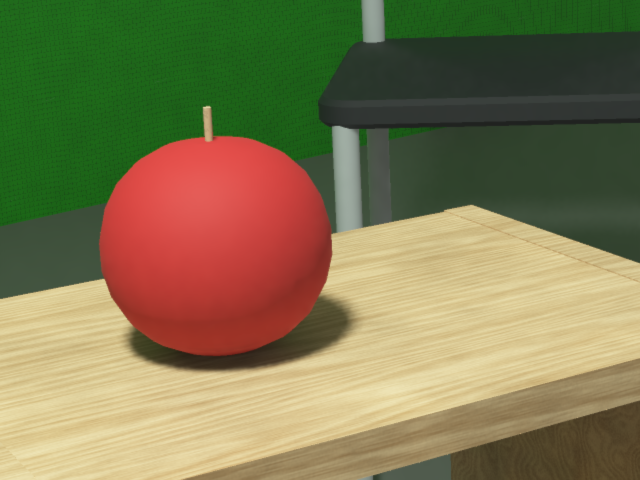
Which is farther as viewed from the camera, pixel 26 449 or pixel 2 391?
pixel 2 391

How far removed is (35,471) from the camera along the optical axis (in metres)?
0.410

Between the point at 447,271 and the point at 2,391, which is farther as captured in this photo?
the point at 447,271

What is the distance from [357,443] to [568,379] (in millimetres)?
71

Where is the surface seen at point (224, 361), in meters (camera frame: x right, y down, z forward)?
(-0.029, 0.037, 0.483)

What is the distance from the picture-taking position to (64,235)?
2924 mm

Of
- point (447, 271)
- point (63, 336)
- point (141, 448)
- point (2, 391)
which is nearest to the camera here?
point (141, 448)

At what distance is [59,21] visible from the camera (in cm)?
300.5

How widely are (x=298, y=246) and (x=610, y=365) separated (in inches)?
3.85

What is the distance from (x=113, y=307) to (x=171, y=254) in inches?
3.62

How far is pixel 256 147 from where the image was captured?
1.562ft

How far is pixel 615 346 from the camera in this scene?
48.0 centimetres

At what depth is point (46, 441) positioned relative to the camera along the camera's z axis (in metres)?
0.429

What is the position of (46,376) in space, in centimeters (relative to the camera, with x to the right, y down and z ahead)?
(-8.3, 4.1, 47.8)

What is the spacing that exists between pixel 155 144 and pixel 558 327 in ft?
8.966

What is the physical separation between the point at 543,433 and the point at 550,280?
8.5 cm

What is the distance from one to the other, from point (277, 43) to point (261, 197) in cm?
290.5

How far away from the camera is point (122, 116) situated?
3132 mm

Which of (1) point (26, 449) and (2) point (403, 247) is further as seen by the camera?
(2) point (403, 247)

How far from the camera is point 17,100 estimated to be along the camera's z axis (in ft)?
9.781

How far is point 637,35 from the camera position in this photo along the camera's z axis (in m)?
1.944

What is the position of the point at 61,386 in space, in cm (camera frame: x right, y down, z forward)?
(-7.7, 4.3, 46.9)

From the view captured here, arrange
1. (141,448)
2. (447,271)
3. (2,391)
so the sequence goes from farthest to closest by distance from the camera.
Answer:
1. (447,271)
2. (2,391)
3. (141,448)
